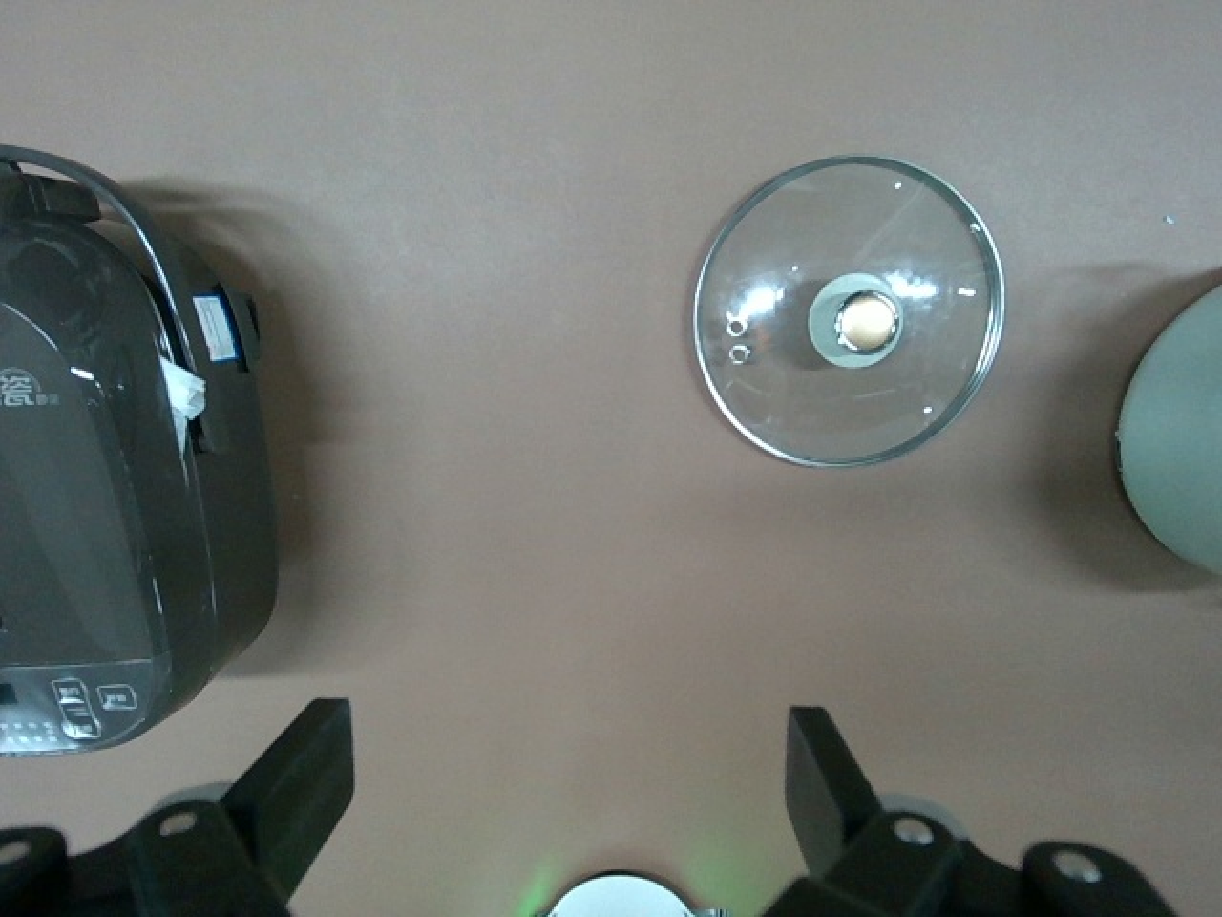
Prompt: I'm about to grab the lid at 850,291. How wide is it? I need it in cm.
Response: About 24.2cm.

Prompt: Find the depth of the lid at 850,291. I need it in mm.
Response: About 534mm from the camera.

